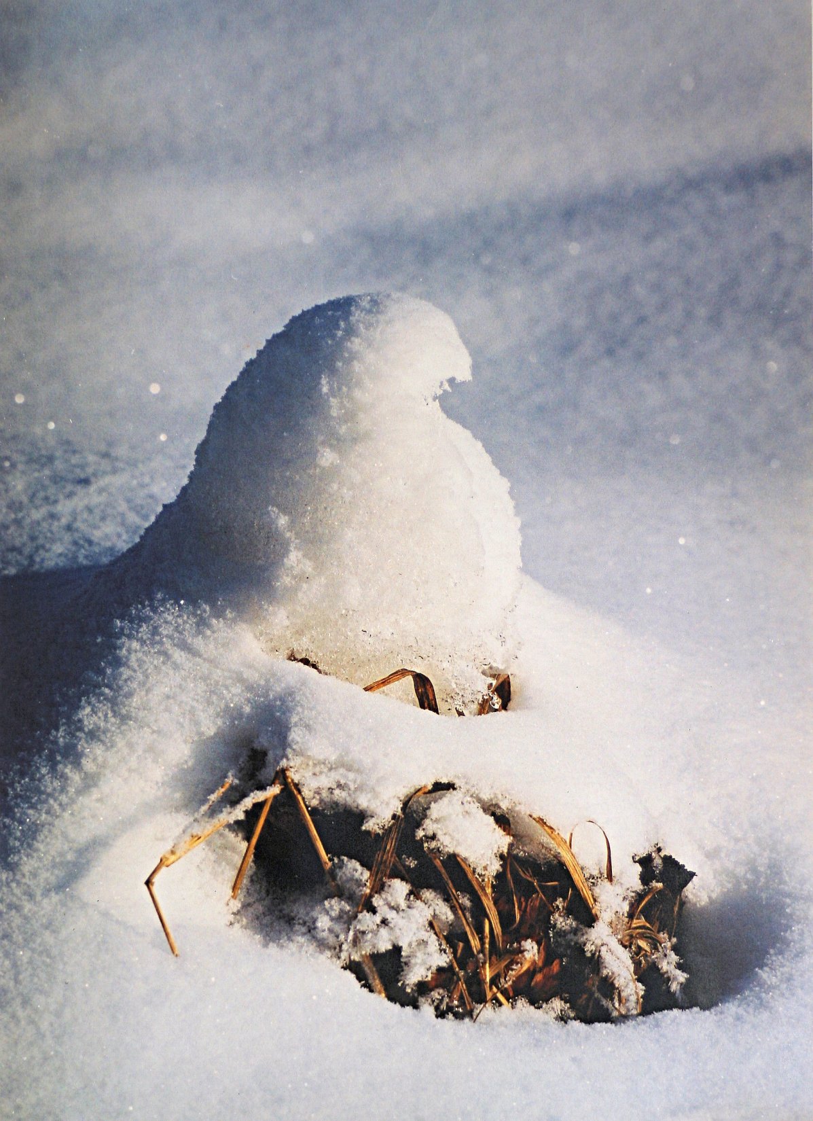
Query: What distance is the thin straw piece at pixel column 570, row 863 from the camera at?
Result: About 53.2 centimeters
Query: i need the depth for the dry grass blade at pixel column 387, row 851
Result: About 50.5 centimeters
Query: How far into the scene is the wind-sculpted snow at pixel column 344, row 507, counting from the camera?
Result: About 57.0 centimeters
